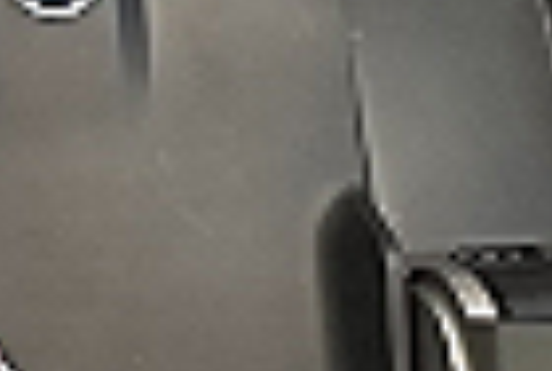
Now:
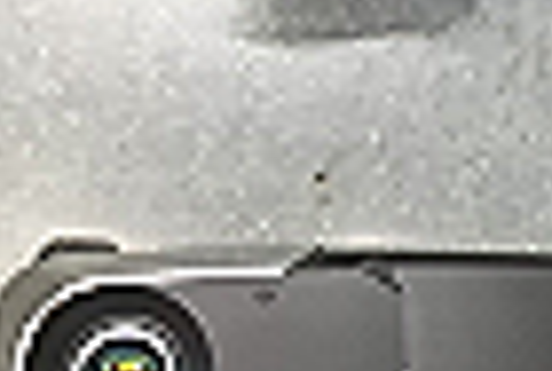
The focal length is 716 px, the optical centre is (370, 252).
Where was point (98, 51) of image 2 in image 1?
out of view
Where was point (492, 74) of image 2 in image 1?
out of view
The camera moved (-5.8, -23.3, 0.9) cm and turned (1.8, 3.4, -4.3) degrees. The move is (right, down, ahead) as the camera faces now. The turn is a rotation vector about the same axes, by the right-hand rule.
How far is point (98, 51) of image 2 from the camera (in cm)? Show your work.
In image 1: out of view, so can't triangulate
Depth by eye ≈ 66.5 cm
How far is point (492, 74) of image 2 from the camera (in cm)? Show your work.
In image 1: out of view, so can't triangulate
Depth by eye ≈ 83.1 cm
